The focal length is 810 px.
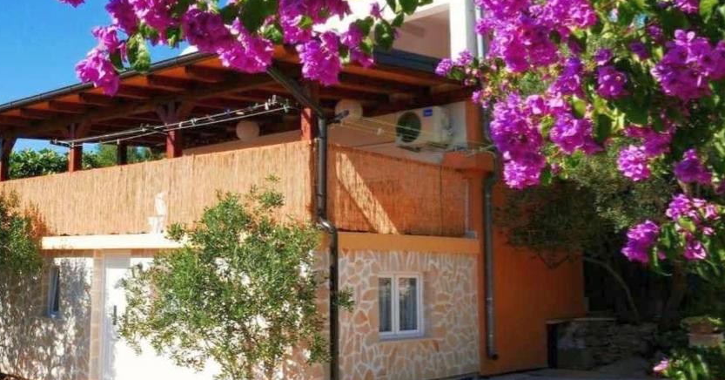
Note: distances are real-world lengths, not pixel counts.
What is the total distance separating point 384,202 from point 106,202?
15.5 feet

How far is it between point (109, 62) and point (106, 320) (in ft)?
30.8

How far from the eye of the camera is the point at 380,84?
42.4 ft

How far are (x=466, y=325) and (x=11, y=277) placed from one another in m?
8.60

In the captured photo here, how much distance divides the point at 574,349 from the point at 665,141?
10.5 meters

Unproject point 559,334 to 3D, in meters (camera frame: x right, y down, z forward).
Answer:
(3.56, 2.61, 14.69)

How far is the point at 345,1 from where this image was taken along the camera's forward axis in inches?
167

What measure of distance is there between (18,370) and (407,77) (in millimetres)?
8842

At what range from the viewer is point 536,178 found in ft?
15.6

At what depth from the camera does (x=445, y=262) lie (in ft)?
41.4

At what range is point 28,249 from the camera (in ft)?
46.0

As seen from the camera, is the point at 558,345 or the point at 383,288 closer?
the point at 383,288

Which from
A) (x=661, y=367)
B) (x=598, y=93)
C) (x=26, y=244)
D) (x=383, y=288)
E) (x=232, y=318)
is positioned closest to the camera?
(x=598, y=93)

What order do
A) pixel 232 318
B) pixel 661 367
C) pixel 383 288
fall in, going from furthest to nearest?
pixel 383 288 > pixel 232 318 > pixel 661 367

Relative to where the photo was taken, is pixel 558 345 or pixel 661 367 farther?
pixel 558 345

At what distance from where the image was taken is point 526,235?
43.8 feet

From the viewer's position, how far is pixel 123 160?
18096mm

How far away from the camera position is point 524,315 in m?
14.1

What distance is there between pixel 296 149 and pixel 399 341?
3212 millimetres

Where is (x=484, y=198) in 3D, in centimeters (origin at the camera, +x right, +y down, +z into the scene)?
(202, 14, 1342)

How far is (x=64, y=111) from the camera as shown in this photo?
50.2ft

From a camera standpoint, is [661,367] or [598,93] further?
[661,367]

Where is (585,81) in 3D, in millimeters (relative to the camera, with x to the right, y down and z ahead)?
(1112, -541, 4050)
